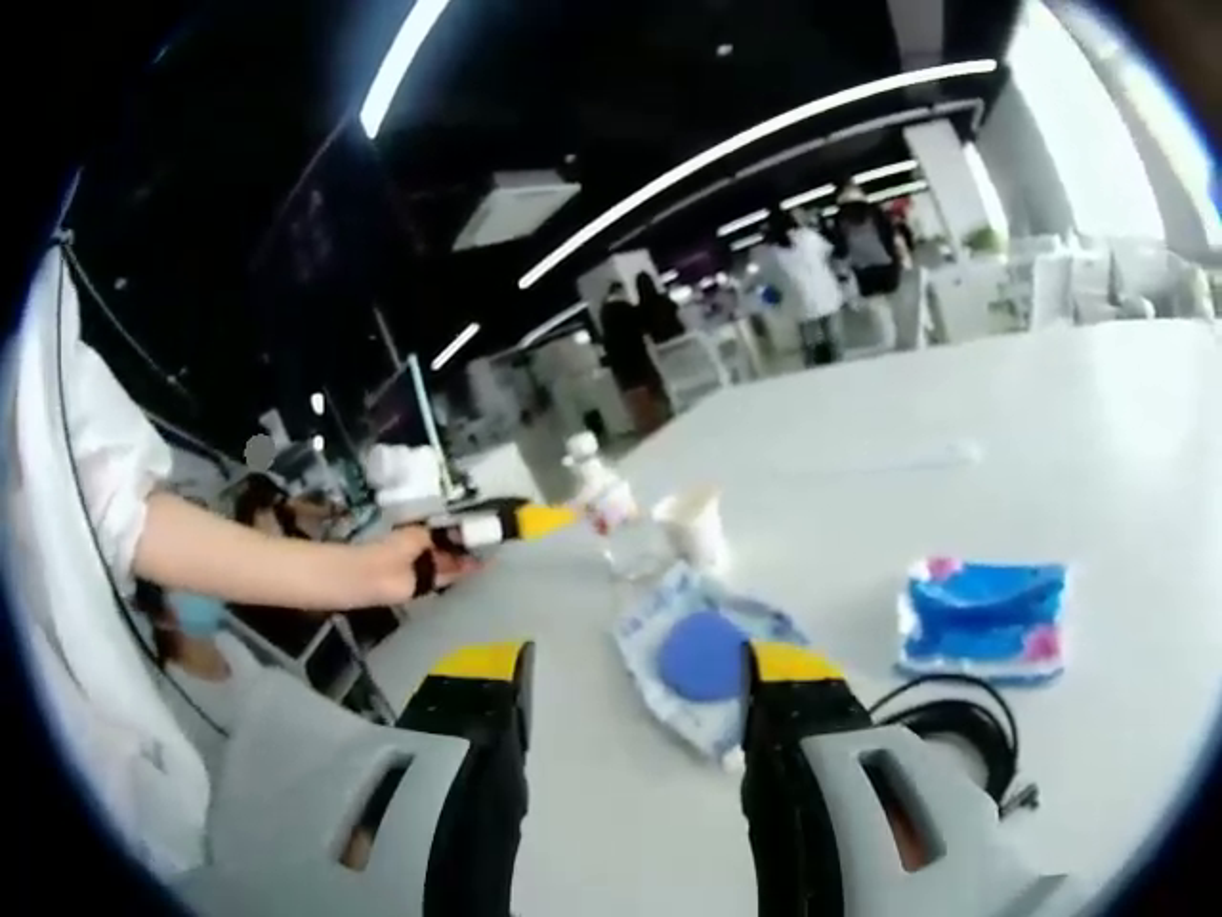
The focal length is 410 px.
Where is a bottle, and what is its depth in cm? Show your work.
Location: (631, 535)
Edges: (589, 517), (633, 495)
Size in the image = √((633 − 589)² + (517 − 495)²) = 49 px
Actual size ≈ 5.6 cm
Distance = focal length × actual size ÷ size in the image = 410 × 5.6 ÷ 49 = 46.9 cm
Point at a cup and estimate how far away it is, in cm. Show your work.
Location: (690, 516)
Edges: (667, 535), (723, 526)
Size in the image = √((723 − 667)² + (535 − 526)²) = 57 px
Actual size ≈ 5.8 cm
Distance = focal length × actual size ÷ size in the image = 410 × 5.8 ÷ 57 = 41.7 cm
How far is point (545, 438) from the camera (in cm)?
487.4
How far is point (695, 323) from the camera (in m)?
3.546
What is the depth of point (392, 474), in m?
0.314
